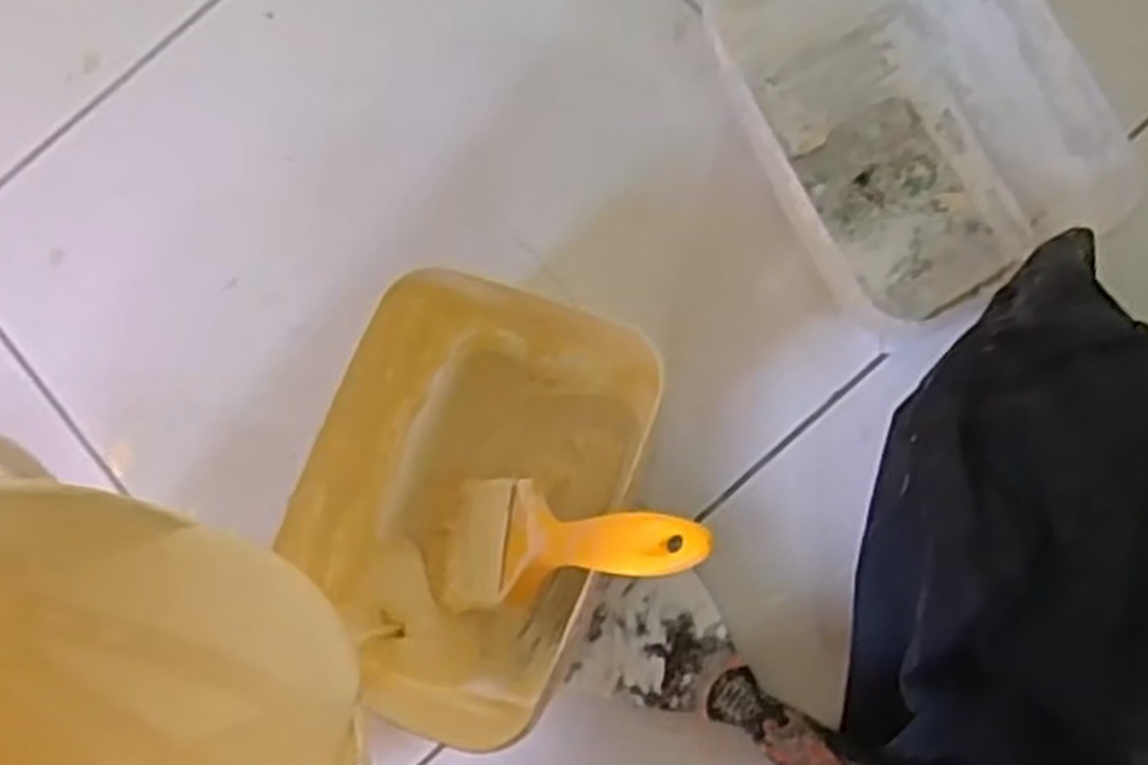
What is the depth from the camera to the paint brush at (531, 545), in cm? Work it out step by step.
Edges: (438, 545), (712, 545)
Actual size parallel to the image plane ~ 11.9 cm
Size in the image = 712 - 438 = 274 px
Focal length ~ 1070 px
Distance from the camera = focal length * actual size / size in the image = 1070 * 11.9 / 274 = 46.5 cm
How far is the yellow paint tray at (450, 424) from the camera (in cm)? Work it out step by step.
Edges: (544, 297), (381, 719)
Actual size parallel to the image plane ~ 21.8 cm
Size in the image = sqrt((544 - 381)**2 + (719 - 297)**2) = 452 px
Distance from the camera = focal length * actual size / size in the image = 1070 * 21.8 / 452 = 51.6 cm
